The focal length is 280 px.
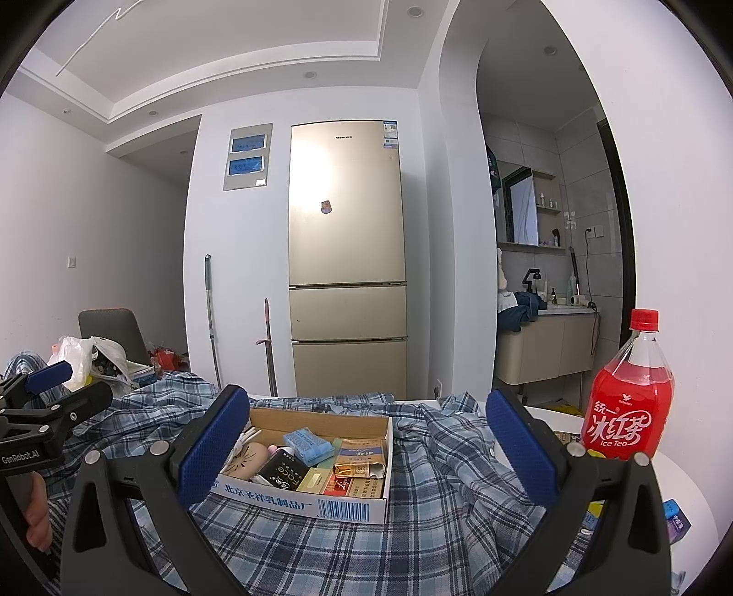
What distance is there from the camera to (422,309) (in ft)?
5.887

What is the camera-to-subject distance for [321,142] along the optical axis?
117.9cm

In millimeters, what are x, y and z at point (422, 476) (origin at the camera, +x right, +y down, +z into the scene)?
(69, 207, 292)

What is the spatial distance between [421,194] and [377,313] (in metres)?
0.957

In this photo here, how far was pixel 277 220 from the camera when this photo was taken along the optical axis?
1.696 metres

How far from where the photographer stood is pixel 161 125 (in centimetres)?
159.2

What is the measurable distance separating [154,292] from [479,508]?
3553 mm

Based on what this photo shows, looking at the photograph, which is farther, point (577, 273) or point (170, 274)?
point (170, 274)

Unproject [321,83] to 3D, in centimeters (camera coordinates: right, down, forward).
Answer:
(-32.5, -163.9, 157.7)

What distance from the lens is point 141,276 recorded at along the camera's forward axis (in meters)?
2.397

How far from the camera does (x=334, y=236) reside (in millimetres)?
1219

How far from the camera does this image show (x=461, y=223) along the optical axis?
4.295ft

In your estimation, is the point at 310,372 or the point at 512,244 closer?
the point at 310,372

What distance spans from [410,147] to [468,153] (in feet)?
1.809

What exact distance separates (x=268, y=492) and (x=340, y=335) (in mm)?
1030

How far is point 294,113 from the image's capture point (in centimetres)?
163.9

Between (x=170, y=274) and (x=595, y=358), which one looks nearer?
(x=595, y=358)
